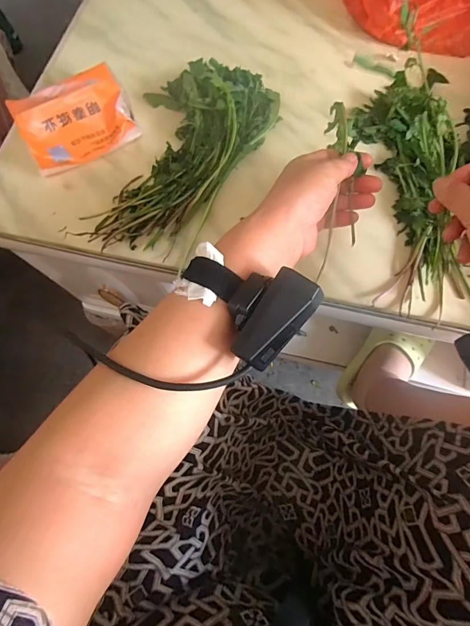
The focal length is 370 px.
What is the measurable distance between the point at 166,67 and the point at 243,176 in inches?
8.89

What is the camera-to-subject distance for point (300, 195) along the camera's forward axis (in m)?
0.278

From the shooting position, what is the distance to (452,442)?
1.035 ft

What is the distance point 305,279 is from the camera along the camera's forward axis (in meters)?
0.247

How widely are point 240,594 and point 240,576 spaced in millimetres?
33

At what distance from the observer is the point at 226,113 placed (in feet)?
1.361

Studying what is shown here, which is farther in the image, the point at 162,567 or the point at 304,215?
the point at 162,567

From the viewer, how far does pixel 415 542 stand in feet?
1.017

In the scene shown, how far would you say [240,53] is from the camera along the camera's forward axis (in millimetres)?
509

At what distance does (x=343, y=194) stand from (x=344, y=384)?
453 mm

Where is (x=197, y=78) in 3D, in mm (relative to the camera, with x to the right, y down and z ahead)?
(-45, -286, 432)

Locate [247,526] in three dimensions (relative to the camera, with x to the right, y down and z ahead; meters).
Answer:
(0.017, 0.266, 0.485)

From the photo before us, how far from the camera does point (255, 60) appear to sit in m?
0.502

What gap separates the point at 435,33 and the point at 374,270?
361 mm

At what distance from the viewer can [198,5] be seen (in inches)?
20.97

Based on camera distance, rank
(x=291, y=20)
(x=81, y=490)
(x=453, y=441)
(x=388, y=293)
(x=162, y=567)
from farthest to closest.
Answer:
1. (x=291, y=20)
2. (x=388, y=293)
3. (x=162, y=567)
4. (x=453, y=441)
5. (x=81, y=490)

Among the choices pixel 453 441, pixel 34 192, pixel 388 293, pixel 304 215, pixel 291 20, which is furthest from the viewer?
pixel 291 20

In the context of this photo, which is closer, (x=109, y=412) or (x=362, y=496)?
(x=109, y=412)

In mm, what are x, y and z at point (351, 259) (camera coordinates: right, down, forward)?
(130, -61, 402)

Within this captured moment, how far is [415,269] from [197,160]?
277mm

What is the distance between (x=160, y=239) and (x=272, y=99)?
0.242m

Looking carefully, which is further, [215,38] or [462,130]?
[215,38]

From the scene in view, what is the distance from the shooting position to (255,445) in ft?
1.532
